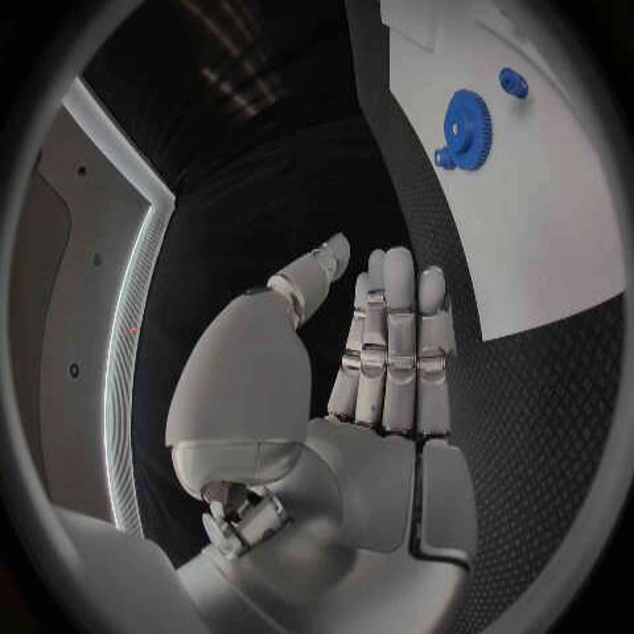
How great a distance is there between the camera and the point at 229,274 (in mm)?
1088

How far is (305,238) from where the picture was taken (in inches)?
41.61

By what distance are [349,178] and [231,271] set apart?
3.093 ft

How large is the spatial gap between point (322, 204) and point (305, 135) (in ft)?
2.00

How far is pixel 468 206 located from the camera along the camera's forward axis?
0.14 m

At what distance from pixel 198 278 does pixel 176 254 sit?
36.7 centimetres

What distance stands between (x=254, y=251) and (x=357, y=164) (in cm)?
88.0

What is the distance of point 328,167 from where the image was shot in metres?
1.11

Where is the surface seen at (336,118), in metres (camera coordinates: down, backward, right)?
(-1.329, -1.124, 0.139)

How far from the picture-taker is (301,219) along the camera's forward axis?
1079 millimetres

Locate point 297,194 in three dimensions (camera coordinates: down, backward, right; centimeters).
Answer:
(-67.6, -110.7, -14.6)

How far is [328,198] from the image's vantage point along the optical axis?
3.537 ft

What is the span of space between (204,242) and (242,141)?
27.98 inches

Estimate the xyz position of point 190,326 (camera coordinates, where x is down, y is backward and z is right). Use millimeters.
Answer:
(47, -1068, -904)

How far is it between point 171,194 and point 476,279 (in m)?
1.96

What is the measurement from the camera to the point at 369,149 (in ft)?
3.59

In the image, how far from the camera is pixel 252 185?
1.16 meters

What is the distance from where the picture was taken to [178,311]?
1.09 m
